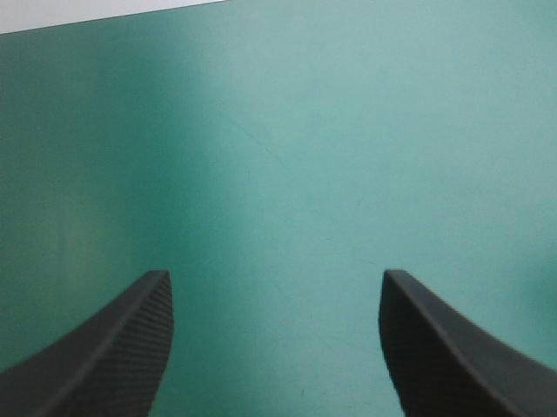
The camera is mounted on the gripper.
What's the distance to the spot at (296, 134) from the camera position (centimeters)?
About 48 cm from the camera.

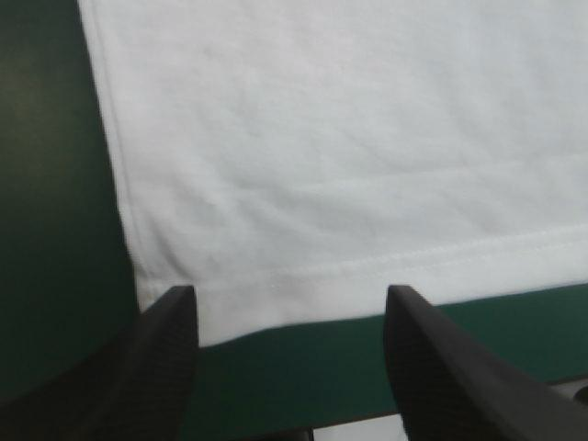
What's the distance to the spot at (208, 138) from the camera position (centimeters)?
About 15 cm from the camera.

